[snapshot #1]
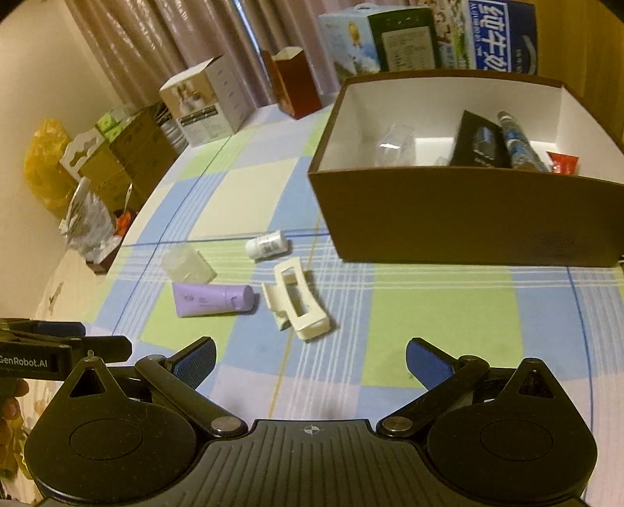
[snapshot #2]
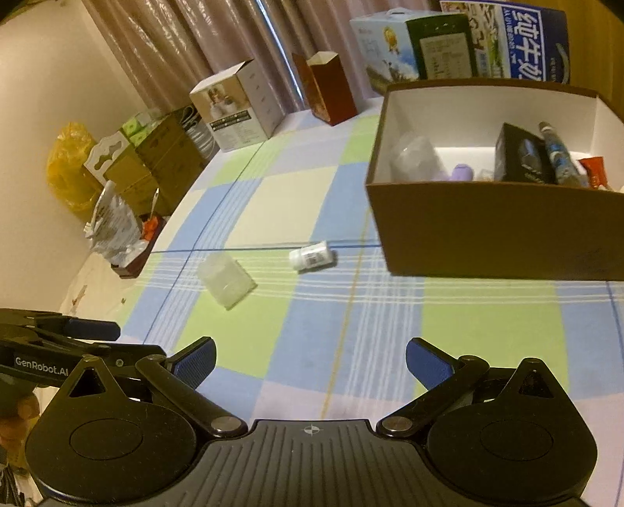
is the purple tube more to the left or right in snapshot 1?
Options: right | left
left
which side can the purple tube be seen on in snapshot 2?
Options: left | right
right
